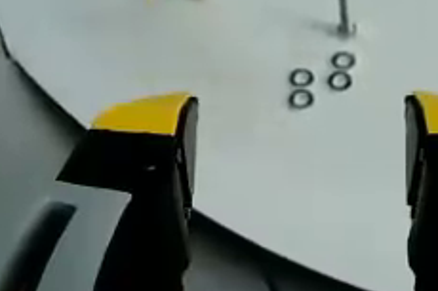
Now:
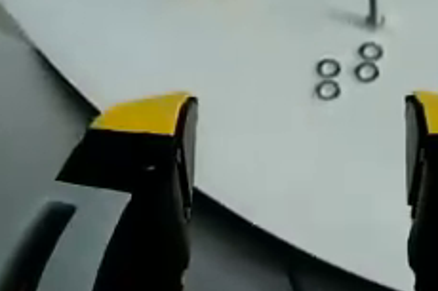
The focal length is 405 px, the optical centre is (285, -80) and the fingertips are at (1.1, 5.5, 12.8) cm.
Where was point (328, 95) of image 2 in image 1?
[301, 104]
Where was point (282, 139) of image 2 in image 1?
[258, 148]
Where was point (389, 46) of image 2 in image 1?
[361, 55]
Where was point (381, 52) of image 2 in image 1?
[354, 61]
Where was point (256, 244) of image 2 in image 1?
[236, 251]
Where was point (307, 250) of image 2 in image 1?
[287, 256]
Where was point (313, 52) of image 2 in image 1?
[286, 62]
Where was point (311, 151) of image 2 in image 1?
[286, 159]
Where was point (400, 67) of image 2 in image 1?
[376, 75]
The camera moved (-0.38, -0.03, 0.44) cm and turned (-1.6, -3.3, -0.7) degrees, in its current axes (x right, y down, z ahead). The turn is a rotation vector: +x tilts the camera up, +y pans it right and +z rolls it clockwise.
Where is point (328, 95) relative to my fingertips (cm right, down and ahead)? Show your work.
Match in image 1: (301, 104)
Lens distortion: too large to triangulate
Depth by eye ≈ 27.6 cm
Right of the camera ≈ 3.2 cm
Down from the camera ≈ 12.9 cm
From the fingertips = (right, down, depth) - fingertips = (3.2, 12.9, 27.6) - (1.1, 5.5, 12.8) = (2.1, 7.4, 14.8) cm
Between the fingers? no
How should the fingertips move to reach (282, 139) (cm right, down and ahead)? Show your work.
Match in image 1: (258, 148)
Lens distortion: too large to triangulate
Depth by eye ≈ 25.1 cm
Right of the camera ≈ -0.2 cm
Down from the camera ≈ 15.3 cm
From the fingertips = (right, down, depth) - fingertips = (-0.2, 15.3, 25.1) - (1.1, 5.5, 12.8) = (-1.3, 9.8, 12.3) cm
Between the fingers? no
